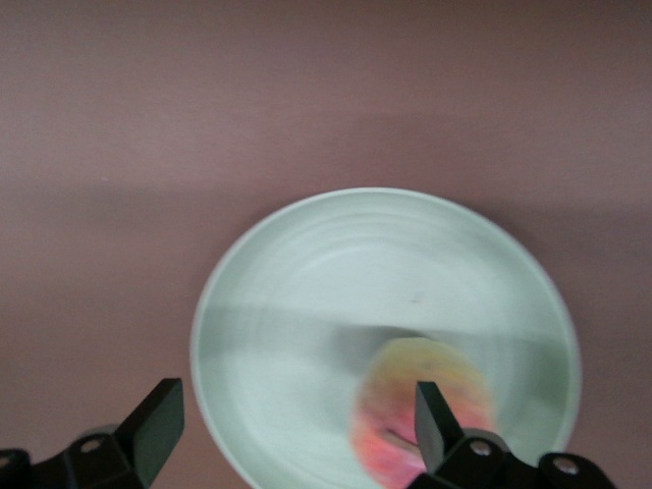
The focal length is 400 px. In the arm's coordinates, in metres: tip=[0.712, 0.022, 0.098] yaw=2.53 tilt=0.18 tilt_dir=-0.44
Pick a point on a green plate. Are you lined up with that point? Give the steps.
Green plate: at (356, 199)
Going straight down, the gripper lands at: (334, 319)
Offset right in the image ~ 0.016 m
Offset up in the image ~ 0.077 m
Image right, in the arm's axes = (cos(yaw), sin(yaw)) = (cos(2.53), sin(2.53)) = (-0.819, 0.574)
Image up, in the arm's axes = (-sin(yaw), cos(yaw)) = (-0.574, -0.819)
Move = offset right * image right + offset up * image up = 0.016 * (-0.819, 0.574) + 0.077 * (-0.574, -0.819) = (-0.057, -0.054) m
Target = tip + move = (0.712, 0.022) + (-0.057, -0.054) = (0.655, -0.032) m
Distance to move = sqrt((-0.057)**2 + (-0.054)**2) = 0.079 m
Lined up (within 0.02 m)? 0.079 >= 0.02, so no
